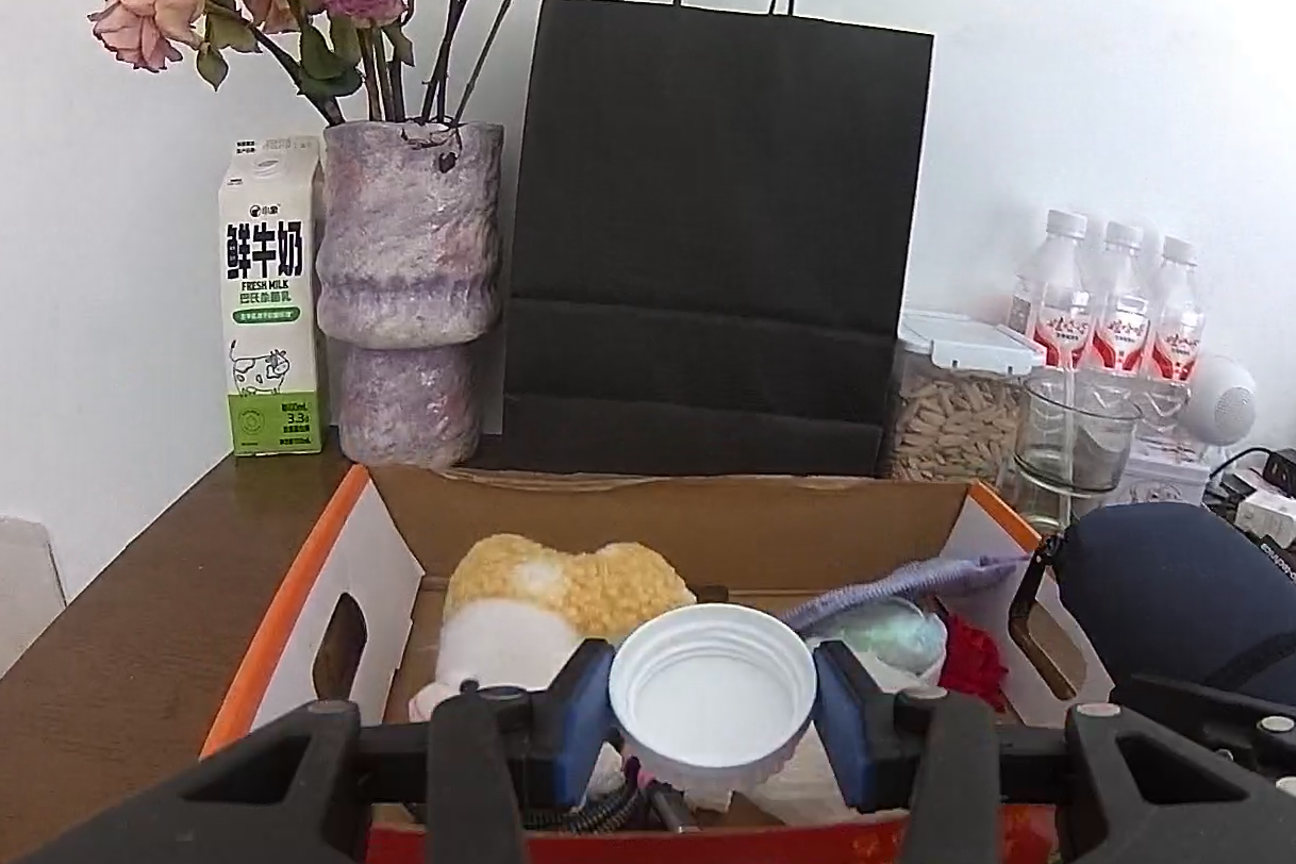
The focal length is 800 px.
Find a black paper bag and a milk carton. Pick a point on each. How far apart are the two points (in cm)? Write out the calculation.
Black paper bag: at (719, 175), depth ~ 46.8 cm
Milk carton: at (270, 194), depth ~ 46.1 cm
Difference in the image plane ~ 30.7 cm
Depth difference = 46.8 - 46.1 = 0.7 cm
Straight-line distance = sqrt(difference in the image plane**2 + depth difference**2) = sqrt(30.7**2 + 0.7**2) = 30.7 cm
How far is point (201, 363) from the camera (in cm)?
58.7
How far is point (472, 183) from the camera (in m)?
0.470
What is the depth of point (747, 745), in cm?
13.1
